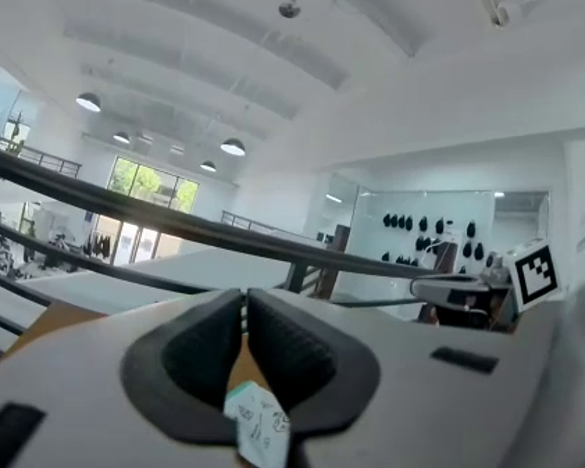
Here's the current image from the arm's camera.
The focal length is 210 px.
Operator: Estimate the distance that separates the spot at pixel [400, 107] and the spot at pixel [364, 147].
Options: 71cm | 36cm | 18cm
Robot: 71cm
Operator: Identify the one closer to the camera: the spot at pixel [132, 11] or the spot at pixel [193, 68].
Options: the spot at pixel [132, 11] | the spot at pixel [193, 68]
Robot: the spot at pixel [132, 11]
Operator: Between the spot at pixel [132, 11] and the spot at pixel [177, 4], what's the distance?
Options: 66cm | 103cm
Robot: 103cm
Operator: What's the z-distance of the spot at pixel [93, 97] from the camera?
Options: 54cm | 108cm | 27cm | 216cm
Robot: 216cm
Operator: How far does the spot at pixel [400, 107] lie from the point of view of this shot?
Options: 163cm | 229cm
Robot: 229cm
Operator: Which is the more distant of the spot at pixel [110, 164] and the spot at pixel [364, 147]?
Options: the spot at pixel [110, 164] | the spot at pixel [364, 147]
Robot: the spot at pixel [110, 164]
